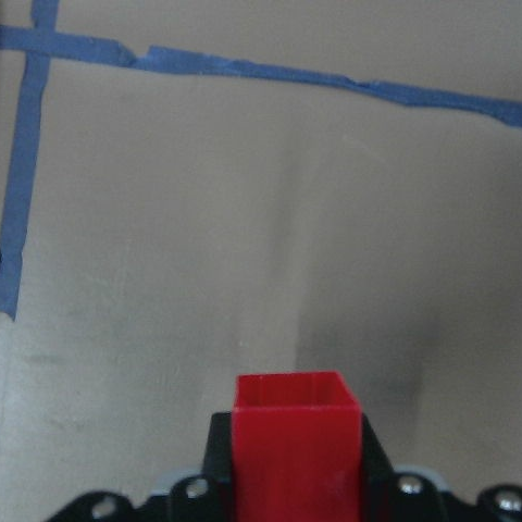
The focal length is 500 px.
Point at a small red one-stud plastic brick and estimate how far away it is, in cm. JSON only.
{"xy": [296, 421], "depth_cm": 12.4}
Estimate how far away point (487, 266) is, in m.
0.197
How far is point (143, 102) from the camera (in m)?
0.194
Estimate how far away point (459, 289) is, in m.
0.198
